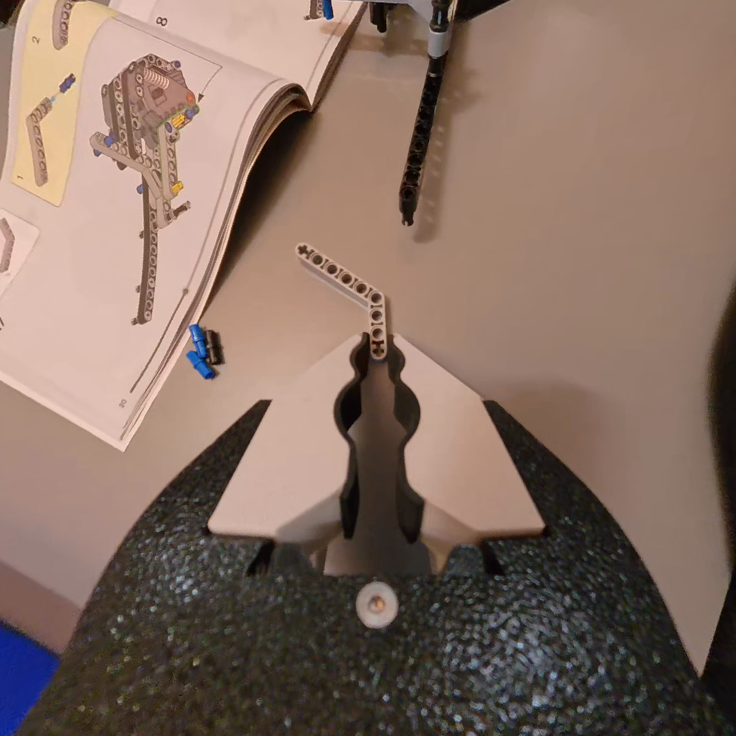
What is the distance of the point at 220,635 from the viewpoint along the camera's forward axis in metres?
0.047

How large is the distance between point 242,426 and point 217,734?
5.9 centimetres

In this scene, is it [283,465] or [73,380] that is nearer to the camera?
[283,465]

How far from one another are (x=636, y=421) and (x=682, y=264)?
0.073m

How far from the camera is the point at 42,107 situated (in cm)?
16.8

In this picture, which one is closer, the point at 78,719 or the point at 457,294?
the point at 78,719

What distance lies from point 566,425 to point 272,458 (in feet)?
0.406

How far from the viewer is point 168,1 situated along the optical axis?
18.8cm

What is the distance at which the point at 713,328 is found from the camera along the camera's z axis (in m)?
0.140

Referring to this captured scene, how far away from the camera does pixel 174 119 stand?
15.3 centimetres

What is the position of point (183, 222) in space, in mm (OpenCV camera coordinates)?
(-85, -67, 160)

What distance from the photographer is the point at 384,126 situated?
17.0 centimetres

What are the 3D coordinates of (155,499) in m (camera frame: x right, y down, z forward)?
(-0.044, 0.027, 0.070)

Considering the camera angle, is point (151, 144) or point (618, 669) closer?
point (618, 669)

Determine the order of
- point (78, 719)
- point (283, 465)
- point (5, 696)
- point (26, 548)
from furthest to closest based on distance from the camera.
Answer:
point (26, 548), point (5, 696), point (283, 465), point (78, 719)

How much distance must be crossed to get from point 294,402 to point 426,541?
0.163ft

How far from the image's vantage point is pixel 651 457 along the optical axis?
135 mm

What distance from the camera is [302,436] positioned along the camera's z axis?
3.34 inches

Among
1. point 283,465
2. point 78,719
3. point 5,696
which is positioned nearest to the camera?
point 78,719

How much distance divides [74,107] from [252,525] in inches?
8.39

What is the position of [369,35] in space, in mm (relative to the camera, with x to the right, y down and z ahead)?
(1, -172, 178)

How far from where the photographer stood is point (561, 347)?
5.74 inches

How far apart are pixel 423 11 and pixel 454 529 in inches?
7.84
